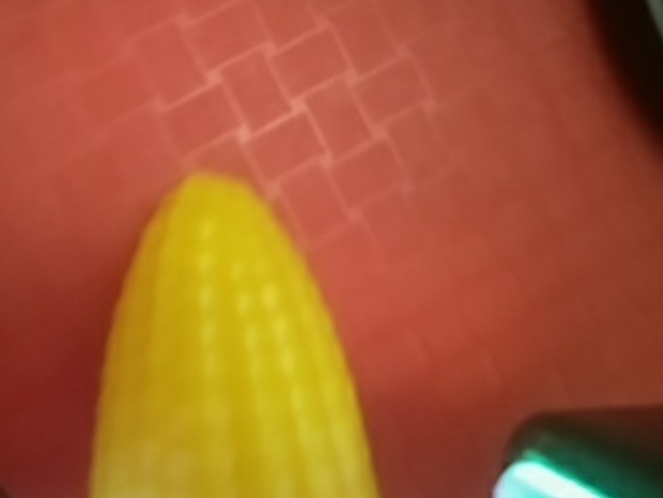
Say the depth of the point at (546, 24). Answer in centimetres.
9 centimetres.
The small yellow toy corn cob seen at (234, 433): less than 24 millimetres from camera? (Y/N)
N.
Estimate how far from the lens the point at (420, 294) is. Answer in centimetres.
9 centimetres.
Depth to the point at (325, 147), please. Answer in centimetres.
8 centimetres.
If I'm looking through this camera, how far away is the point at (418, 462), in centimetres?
9 centimetres.
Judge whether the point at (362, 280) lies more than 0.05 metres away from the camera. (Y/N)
Y.
